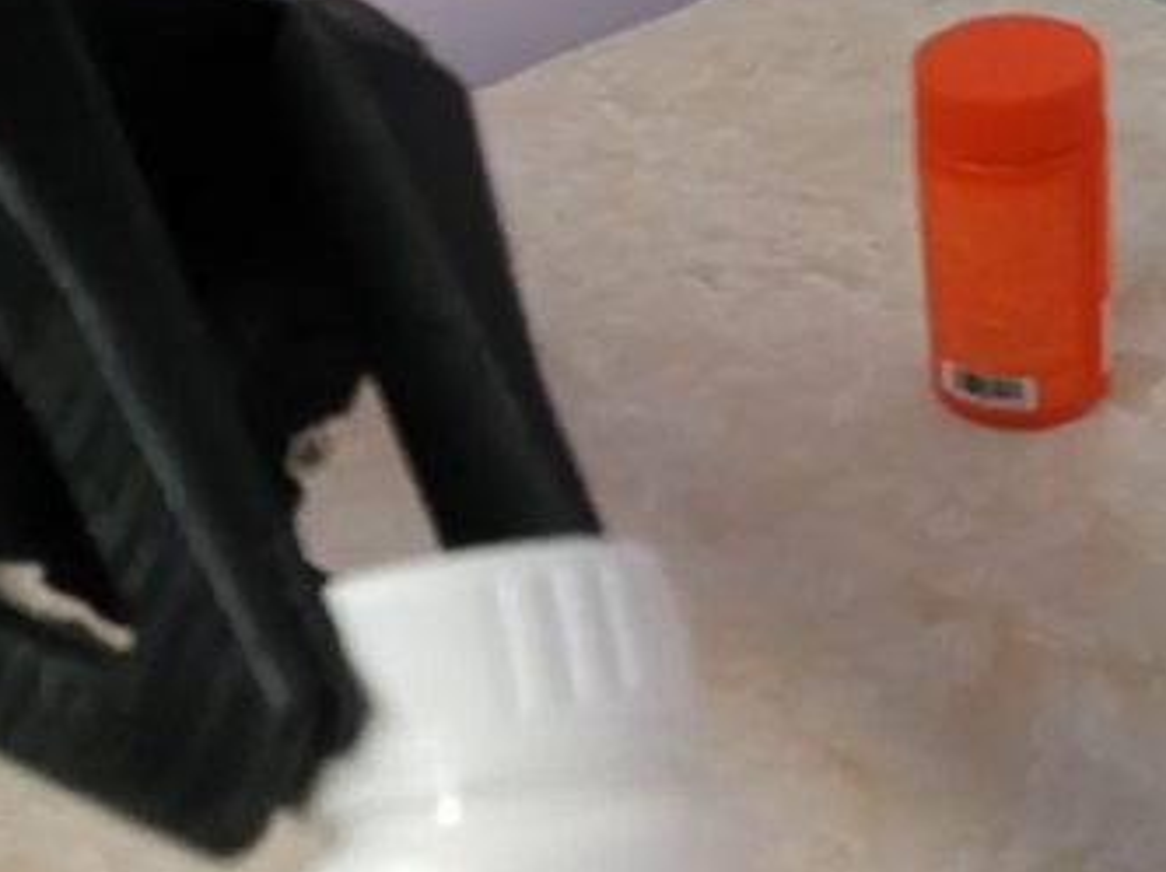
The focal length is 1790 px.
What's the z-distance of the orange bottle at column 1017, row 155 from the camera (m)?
Approximately 0.450 m.

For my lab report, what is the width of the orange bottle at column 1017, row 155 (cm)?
It measures about 5.0 cm.

